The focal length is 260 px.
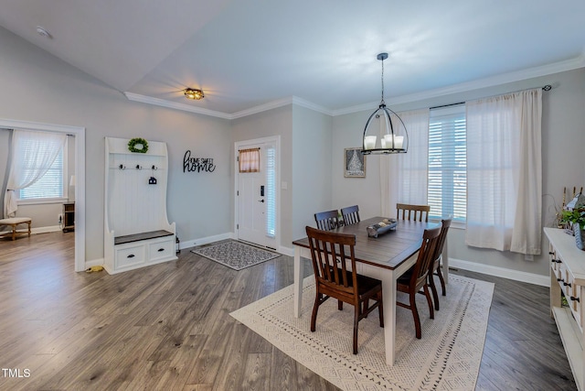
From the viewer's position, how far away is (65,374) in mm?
1757

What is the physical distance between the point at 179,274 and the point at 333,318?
2239mm

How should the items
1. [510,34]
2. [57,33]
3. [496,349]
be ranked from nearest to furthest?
1. [496,349]
2. [510,34]
3. [57,33]

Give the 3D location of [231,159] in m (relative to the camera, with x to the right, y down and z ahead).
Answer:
(-1.29, -0.75, 5.42)

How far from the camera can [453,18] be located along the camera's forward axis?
2.16 metres

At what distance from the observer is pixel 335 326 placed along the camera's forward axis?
7.66ft

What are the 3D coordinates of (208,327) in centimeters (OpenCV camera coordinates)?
(-76, 120, 233)

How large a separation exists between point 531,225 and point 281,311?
3.22 metres

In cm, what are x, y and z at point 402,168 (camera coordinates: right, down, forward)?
(179, -44, 415)

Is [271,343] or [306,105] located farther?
[306,105]

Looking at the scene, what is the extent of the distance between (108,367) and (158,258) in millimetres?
2329

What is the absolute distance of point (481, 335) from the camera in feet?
7.18

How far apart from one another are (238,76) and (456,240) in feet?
12.7

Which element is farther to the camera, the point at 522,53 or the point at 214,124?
the point at 214,124

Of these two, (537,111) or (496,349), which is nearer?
(496,349)

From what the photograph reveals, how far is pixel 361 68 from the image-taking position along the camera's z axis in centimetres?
312

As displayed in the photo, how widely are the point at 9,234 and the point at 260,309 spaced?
6339mm

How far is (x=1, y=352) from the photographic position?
6.42 feet

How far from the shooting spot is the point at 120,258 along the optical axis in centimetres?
363

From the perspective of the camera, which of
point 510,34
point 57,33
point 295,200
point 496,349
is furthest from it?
point 295,200

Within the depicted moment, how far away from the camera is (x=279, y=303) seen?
2.76 meters

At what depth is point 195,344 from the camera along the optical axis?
6.84ft

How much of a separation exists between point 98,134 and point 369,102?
4301 mm
